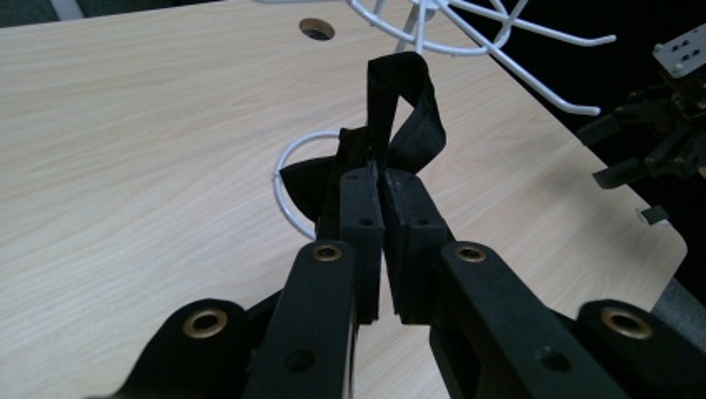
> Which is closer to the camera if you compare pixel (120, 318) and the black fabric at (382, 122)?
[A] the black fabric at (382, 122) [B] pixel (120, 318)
[A] the black fabric at (382, 122)
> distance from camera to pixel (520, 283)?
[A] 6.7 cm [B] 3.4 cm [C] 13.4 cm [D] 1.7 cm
[A] 6.7 cm
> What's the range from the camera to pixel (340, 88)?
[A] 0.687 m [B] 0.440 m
[B] 0.440 m
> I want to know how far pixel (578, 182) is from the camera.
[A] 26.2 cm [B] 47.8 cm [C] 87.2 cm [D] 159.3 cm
[B] 47.8 cm
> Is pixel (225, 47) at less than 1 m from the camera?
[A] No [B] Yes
[B] Yes
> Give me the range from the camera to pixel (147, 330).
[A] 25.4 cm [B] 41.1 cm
[A] 25.4 cm
